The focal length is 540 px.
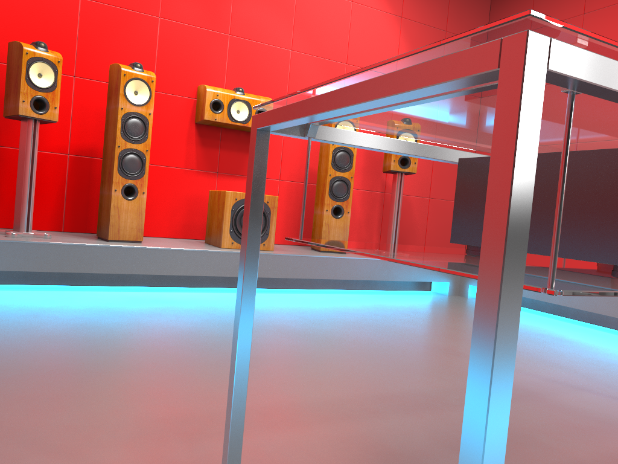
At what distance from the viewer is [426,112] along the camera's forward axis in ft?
2.54

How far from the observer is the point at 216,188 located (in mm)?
3924

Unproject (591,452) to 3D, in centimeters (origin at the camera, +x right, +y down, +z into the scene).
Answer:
(70, 54, 132)

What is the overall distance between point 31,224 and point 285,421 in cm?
222

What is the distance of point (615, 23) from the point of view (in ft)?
12.9

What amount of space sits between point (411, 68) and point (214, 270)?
108 inches

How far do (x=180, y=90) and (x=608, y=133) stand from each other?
335 centimetres

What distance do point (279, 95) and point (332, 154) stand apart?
28.1 inches

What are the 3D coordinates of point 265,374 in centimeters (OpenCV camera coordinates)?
(-14, 45, 170)

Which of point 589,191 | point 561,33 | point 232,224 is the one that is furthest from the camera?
point 232,224

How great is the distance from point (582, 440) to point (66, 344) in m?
1.61

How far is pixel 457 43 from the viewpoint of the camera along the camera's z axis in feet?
1.54

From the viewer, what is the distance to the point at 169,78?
371cm

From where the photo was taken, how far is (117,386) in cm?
147

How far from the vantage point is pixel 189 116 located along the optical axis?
3790 millimetres

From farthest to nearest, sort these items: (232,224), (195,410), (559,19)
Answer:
1. (559,19)
2. (232,224)
3. (195,410)

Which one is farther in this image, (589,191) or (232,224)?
(232,224)

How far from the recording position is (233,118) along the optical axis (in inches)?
146

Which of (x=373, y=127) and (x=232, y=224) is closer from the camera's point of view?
(x=373, y=127)

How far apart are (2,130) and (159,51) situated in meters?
1.12

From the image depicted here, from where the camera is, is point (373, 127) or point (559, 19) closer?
point (373, 127)

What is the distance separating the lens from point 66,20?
3384mm

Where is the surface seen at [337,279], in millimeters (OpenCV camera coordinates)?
(185, 313, 3536)
